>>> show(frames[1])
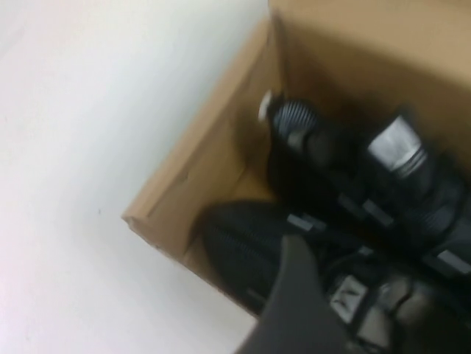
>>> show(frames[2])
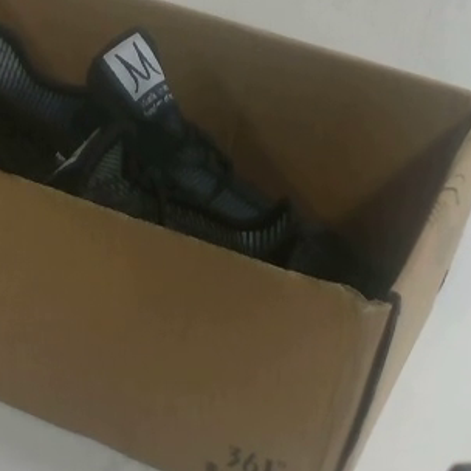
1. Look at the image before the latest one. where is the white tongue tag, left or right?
right
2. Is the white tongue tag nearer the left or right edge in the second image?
left
